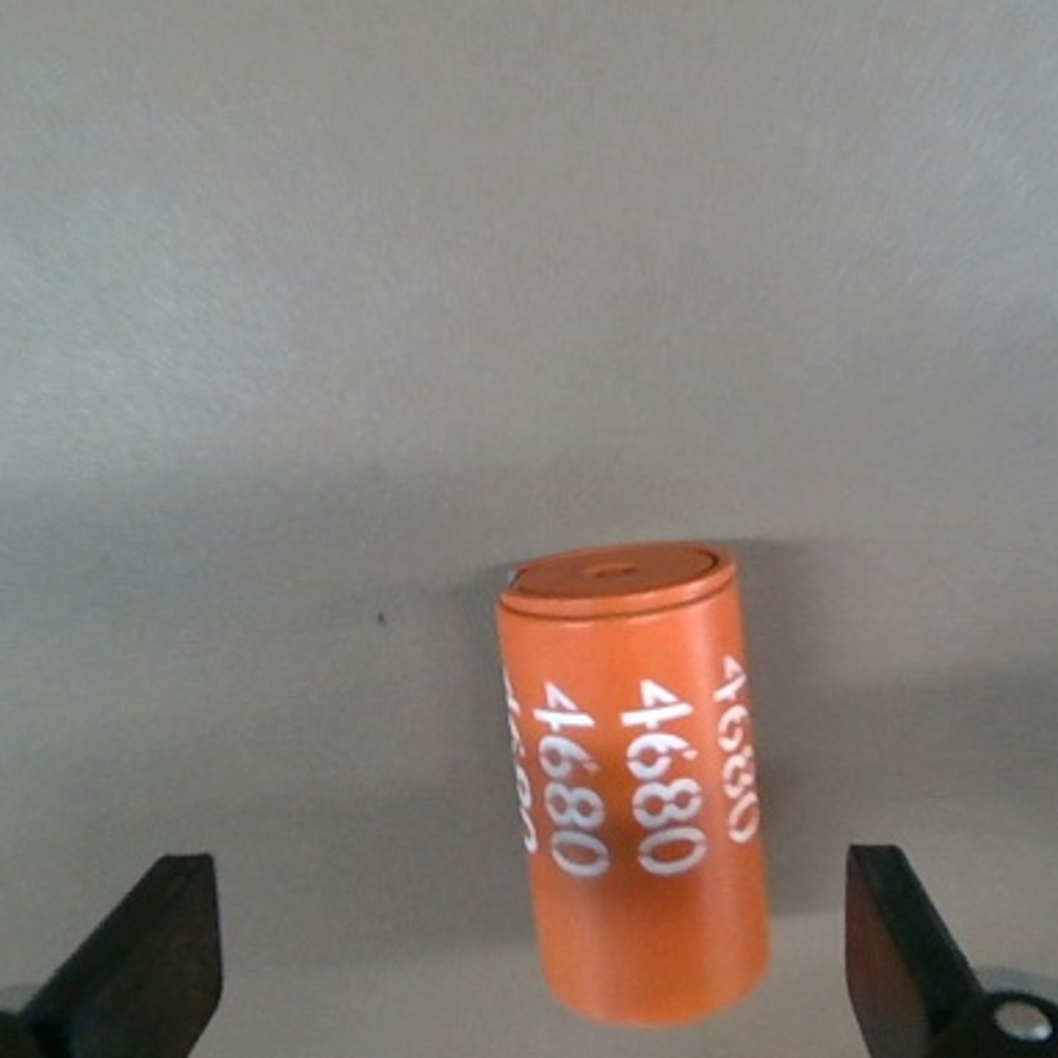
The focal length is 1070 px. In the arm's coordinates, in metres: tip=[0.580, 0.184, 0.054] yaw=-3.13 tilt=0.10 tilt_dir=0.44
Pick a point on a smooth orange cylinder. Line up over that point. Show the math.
Smooth orange cylinder: pixel (639, 780)
Where the gripper would land: (560, 803)
Error right in the image ≈ 0.014 m
Error up in the image ≈ 0.006 m
Image right, in the arm's axes = (cos(yaw), sin(yaw)) = (cos(-3.13), sin(-3.13)) = (-1.000, -0.012)
Image up, in the arm's axes = (-sin(yaw), cos(yaw)) = (0.012, -1.000)
Move = error right × image right + error up × image up = 0.014 × (-1.000, -0.012) + 0.006 × (0.012, -1.000) = (-0.014, -0.006) m
Target = tip + move = (0.580, 0.184) + (-0.014, -0.006) = (0.566, 0.178) m
Length of the move = √((-0.014)² + (-0.006)²) = 0.015 m
Already lined up (within 0.02 m)? 0.015 < 0.02, so yes
